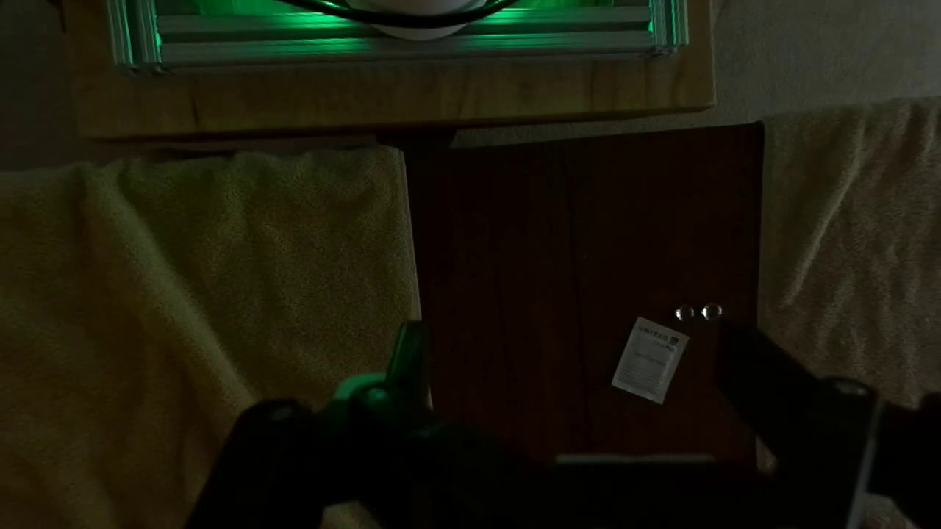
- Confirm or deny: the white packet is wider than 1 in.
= yep
